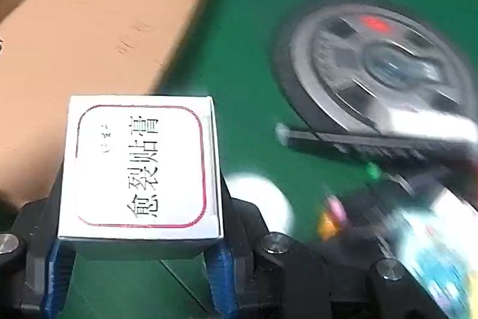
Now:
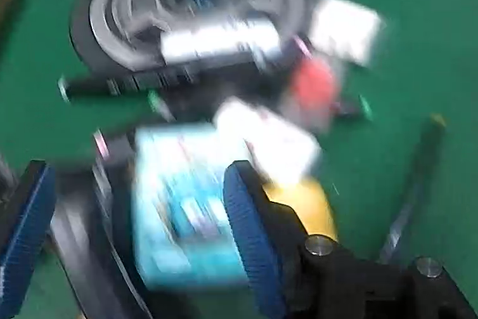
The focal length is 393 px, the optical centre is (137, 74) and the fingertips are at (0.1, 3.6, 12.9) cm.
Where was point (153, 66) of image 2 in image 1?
[369, 132]
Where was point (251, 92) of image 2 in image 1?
[449, 181]
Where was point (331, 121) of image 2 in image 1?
out of view
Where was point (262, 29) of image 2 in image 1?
[466, 124]
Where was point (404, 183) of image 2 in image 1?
out of view
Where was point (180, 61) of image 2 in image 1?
[404, 137]
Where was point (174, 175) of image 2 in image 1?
[424, 254]
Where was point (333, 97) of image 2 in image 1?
out of view
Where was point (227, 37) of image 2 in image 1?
[445, 124]
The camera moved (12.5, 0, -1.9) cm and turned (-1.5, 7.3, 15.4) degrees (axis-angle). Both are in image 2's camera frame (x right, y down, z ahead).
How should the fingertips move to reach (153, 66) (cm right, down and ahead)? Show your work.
Same point in image 1: (369, 132)
Lens distortion: too large to triangulate
Depth by eye ≈ 26.6 cm
Right of the camera = (x - centre x) × depth / focal length = (153 - 137) × 26.6 / 393 = 1.1 cm
Down from the camera = (y - centre y) × depth / focal length = (66 - 74) × 26.6 / 393 = -0.5 cm
From the fingertips = (right, down, depth) - fingertips = (1.1, -0.5, 26.6) - (0.1, 3.6, 12.9) = (1.0, -4.1, 13.7) cm
Between the fingers? no
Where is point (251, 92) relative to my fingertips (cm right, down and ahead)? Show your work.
Same point in image 1: (449, 181)
Lens distortion: too large to triangulate
Depth by eye ≈ 23.7 cm
Right of the camera ≈ 7.1 cm
Down from the camera ≈ 1.1 cm
From the fingertips = (right, down, depth) - fingertips = (7.1, 1.1, 23.7) - (0.1, 3.6, 12.9) = (7.0, -2.5, 10.8) cm
Between the fingers? no
